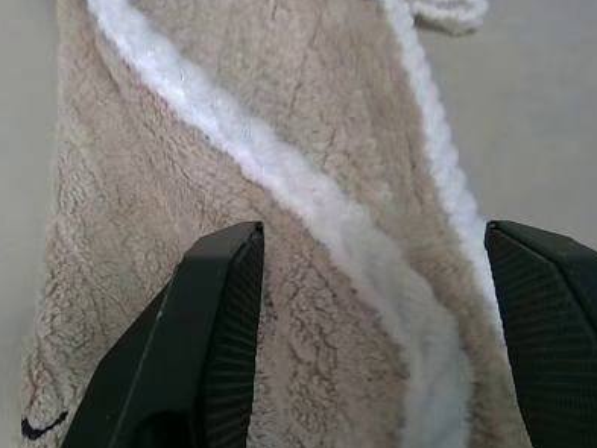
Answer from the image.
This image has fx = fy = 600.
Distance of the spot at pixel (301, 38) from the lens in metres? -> 0.122 meters.
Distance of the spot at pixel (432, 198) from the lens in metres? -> 0.109 meters.
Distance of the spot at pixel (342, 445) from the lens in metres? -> 0.089 meters.
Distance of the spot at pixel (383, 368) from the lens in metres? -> 0.092 meters.
